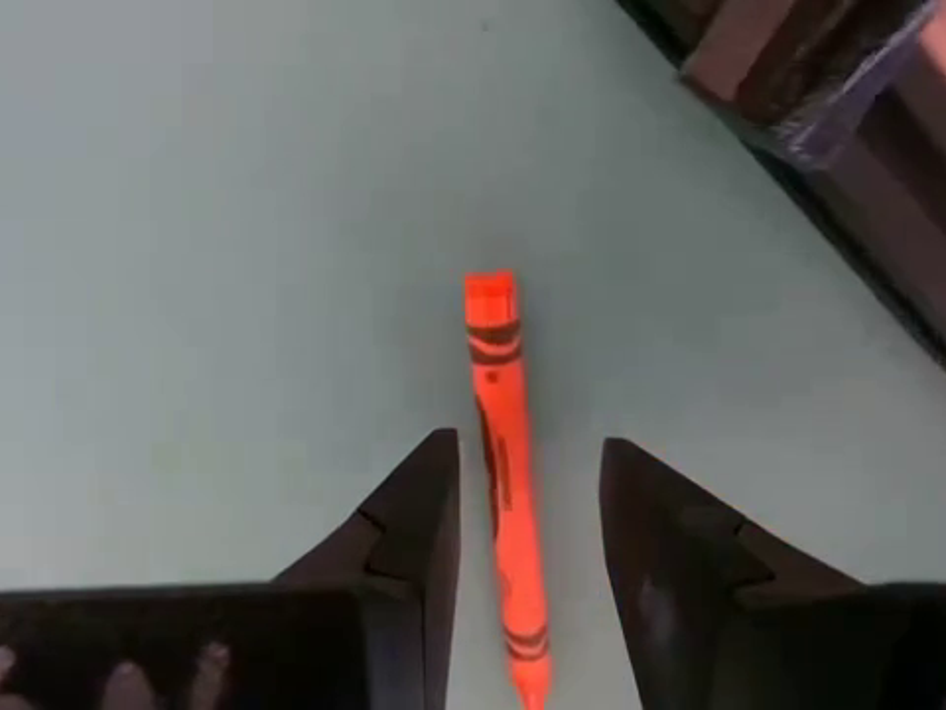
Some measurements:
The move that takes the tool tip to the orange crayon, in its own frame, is 0.007 m left, 0.023 m up and 0.010 m forward.
